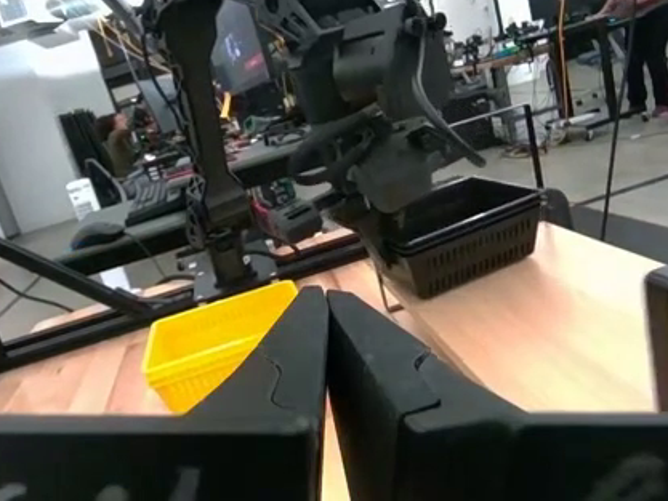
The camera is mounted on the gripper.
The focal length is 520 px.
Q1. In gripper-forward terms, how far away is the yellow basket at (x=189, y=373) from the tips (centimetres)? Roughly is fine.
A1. 27 centimetres from the fingertips.

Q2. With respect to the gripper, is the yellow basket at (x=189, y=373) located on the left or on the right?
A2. Left, no doubt.

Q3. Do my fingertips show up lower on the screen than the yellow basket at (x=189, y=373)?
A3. No.

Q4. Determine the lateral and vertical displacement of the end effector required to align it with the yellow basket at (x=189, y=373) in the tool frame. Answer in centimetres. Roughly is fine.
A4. You'd move 9 centimetres left and 22 centimetres down.

